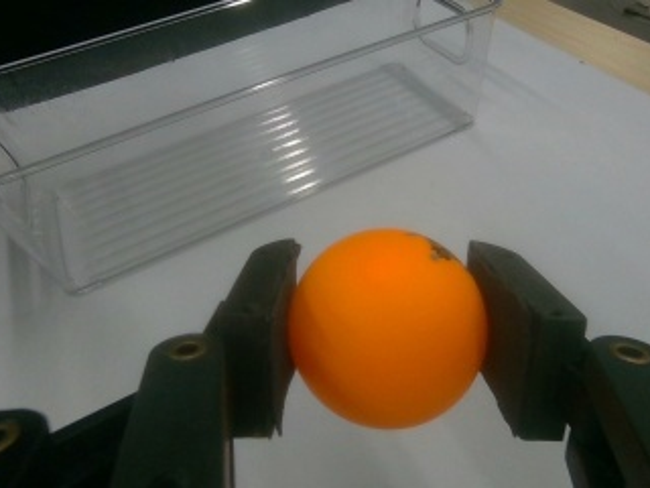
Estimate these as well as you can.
Q: Are the camera and pixel (413, 143) more than 60 cm apart?
A: No
Q: Depth estimate for the orange ball at (388, 326), please. Measure in centimeters.
A: 7 cm
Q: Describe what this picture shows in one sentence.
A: A dark two-fingered gripper holds a round orange object above a white surface, with an empty clear container behind it.
Q: please estimate depth for pixel (309, 308)
Measure in centimeters.
A: 8 cm
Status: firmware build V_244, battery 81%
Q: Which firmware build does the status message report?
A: Build V_244
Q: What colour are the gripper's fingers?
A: The gripper's fingers are black.
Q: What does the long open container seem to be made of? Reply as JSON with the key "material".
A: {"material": "clear plastic"}
